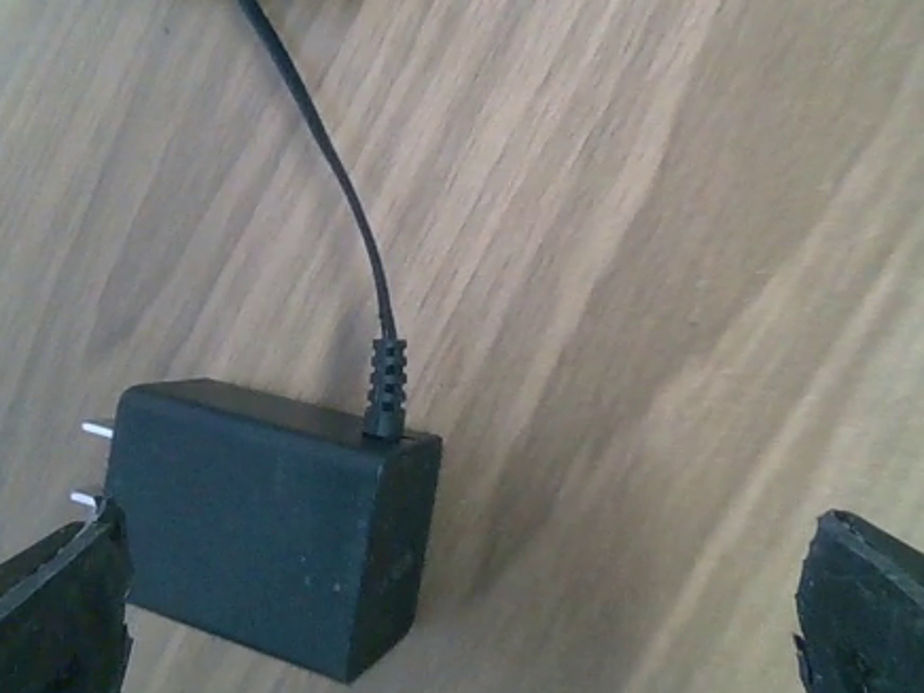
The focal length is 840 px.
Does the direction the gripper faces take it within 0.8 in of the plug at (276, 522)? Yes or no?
No.
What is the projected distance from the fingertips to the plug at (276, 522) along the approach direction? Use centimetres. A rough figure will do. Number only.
2
